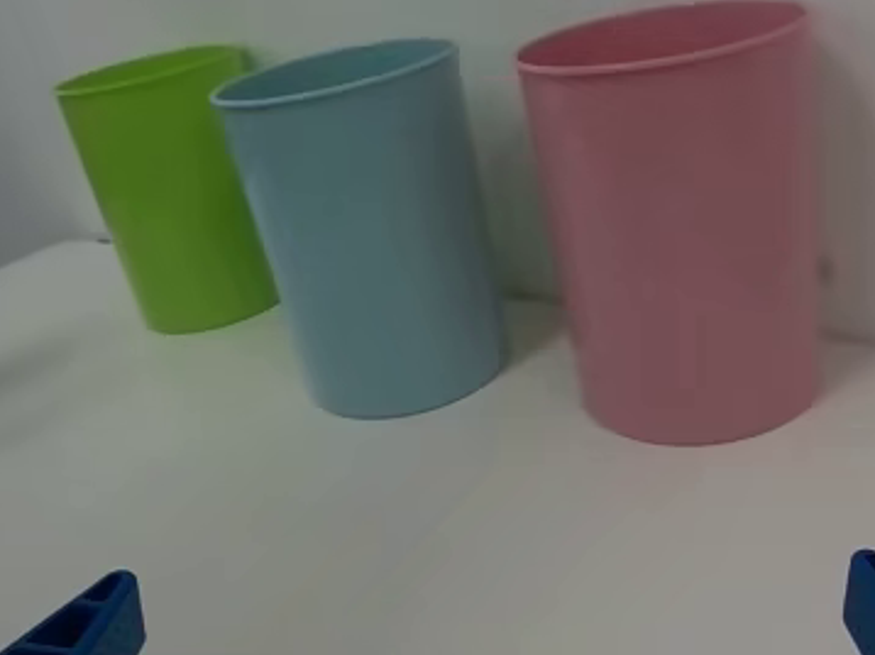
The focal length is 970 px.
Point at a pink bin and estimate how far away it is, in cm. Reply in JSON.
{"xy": [678, 228], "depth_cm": 46.7}
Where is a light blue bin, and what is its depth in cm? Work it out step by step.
Location: (372, 228)
Edge pixels: (264, 253), (486, 212)
Span in pixels = sqrt((486 - 264)^2 + (253 - 212)^2) = 226 px
Real span ≈ 14.2 cm
Depth = focal length * real span / span in pixels = 970 * 14.2 / 226 = 60.9 cm
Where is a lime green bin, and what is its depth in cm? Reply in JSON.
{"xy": [162, 182], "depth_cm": 75.1}
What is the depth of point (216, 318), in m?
0.82
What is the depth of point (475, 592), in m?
0.47
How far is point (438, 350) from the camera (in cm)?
61.9
